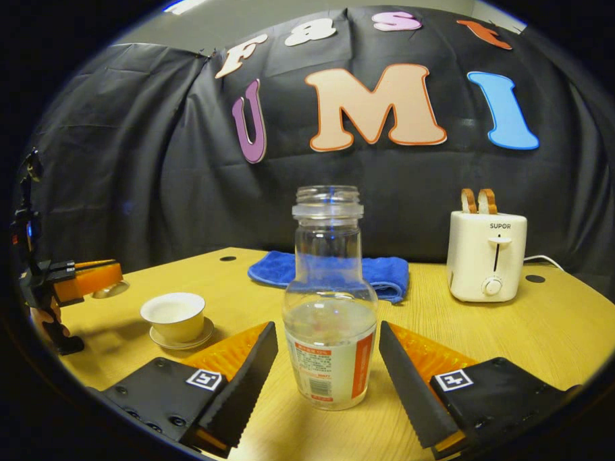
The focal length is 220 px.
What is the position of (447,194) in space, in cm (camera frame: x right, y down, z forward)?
(31.1, -9.4, 40.4)

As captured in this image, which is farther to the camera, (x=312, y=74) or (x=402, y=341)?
(x=312, y=74)

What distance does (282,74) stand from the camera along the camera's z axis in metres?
0.563

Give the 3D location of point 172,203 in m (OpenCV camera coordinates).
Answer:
(-0.585, -0.130, 0.787)

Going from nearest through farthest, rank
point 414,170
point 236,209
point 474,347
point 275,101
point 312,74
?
point 474,347 → point 414,170 → point 312,74 → point 275,101 → point 236,209

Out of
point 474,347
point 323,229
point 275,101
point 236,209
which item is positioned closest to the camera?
point 323,229

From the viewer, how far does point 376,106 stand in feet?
1.416

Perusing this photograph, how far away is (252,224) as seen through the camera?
73.8cm

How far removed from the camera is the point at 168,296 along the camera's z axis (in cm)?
23.4

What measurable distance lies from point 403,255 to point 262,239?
0.466 m

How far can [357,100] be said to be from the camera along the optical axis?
45.0 cm

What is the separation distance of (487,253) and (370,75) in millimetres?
558

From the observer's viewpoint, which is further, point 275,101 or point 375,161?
point 275,101

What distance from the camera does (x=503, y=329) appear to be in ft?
0.500

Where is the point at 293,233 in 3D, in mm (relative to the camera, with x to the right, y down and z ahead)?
(-44, 12, 660)

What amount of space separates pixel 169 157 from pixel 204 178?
224 mm

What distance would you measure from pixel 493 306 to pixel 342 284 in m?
0.299

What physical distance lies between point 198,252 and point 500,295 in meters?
0.985

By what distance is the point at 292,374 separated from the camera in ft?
0.541

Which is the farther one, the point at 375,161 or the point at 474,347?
the point at 375,161

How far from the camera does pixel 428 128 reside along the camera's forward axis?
385mm

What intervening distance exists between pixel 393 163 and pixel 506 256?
34.4 centimetres

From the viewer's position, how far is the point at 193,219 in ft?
2.705
